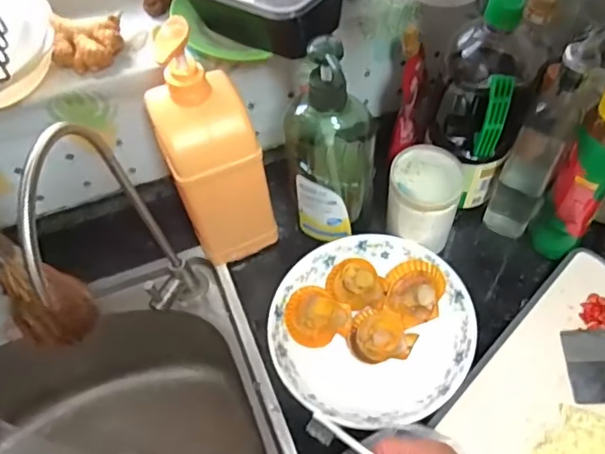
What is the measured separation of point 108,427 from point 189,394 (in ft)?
0.388

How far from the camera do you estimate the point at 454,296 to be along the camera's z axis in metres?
0.604

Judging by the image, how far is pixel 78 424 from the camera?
0.804 m

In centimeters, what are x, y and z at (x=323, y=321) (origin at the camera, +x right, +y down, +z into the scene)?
(2.8, 10.7, 60.8)

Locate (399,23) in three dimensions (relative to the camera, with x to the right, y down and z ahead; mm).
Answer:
(116, -236, 629)

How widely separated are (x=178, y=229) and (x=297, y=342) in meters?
0.217

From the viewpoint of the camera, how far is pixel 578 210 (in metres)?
0.577

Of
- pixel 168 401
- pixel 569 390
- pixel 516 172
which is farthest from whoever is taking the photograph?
pixel 168 401

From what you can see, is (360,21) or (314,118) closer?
(314,118)

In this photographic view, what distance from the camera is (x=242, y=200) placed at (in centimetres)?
61.3

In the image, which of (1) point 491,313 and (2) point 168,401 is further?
(2) point 168,401

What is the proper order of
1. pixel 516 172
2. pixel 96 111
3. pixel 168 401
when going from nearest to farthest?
pixel 96 111
pixel 516 172
pixel 168 401

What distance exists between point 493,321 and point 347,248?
0.631 feet

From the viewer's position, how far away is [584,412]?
51.7cm

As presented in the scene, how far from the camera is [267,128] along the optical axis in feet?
2.251

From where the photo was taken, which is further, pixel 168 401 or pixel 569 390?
pixel 168 401

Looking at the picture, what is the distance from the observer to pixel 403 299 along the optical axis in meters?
0.624

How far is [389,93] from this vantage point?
722 millimetres

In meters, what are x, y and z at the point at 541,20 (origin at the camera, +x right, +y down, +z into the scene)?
(0.277, -0.239, 0.598)

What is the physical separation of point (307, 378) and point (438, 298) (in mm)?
173

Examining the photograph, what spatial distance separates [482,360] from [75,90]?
496 millimetres

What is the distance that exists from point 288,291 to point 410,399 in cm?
18.1

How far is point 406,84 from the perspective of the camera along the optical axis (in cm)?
63.3
